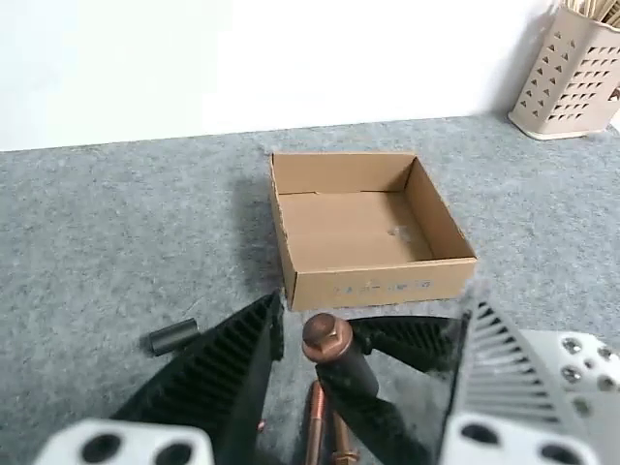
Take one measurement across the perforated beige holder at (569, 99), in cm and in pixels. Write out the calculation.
Real span ≈ 15.6 cm
Edge pixels: (551, 138), (606, 24)
Span in the image = sqrt((606 - 551)^2 + (138 - 24)^2) = 127 px
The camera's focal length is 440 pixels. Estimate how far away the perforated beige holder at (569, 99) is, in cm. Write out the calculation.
Depth = focal length * real span / span in the image = 440 * 15.6 / 127 = 54.0 cm
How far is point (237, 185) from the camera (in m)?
0.463
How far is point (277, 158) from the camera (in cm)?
42.5
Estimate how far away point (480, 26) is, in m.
0.539
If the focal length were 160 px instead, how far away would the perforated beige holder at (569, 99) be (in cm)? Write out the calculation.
Depth = focal length * real span / span in the image = 160 * 15.6 / 127 = 19.7 cm
